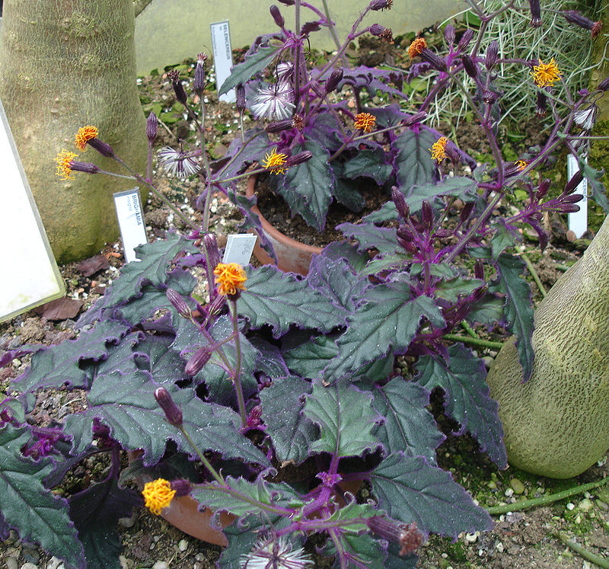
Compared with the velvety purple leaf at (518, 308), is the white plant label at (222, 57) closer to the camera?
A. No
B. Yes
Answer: A.
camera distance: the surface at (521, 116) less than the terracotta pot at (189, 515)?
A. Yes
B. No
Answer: B.
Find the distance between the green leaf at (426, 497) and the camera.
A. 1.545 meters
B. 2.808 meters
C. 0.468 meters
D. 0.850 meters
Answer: D.
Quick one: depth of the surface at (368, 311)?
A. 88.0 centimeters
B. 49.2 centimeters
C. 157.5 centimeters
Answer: A.
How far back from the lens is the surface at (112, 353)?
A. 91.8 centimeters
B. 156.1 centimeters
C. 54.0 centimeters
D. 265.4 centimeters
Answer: A.
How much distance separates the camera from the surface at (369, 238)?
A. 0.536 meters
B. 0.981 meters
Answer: B.
